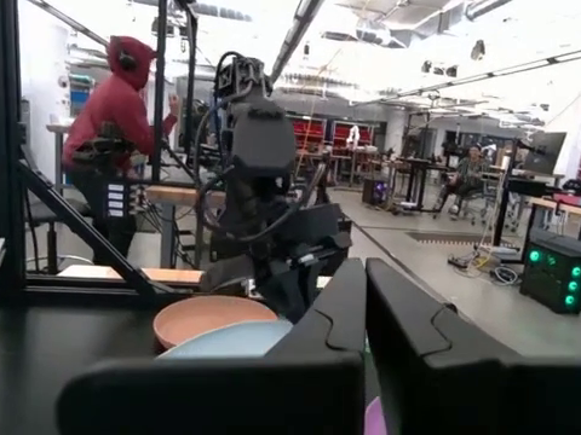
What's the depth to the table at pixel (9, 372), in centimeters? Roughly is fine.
It's 50 centimeters away.
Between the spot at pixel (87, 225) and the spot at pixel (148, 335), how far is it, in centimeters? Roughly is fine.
I'd say 22 centimeters.
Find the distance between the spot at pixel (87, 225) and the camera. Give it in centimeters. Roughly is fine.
Depth: 68 centimeters.
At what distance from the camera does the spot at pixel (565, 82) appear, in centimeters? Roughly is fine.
The depth is 423 centimeters.
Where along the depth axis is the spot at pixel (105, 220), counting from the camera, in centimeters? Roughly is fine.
It's roughly 201 centimeters from the lens.
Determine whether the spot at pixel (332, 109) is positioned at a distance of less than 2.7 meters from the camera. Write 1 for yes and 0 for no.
0
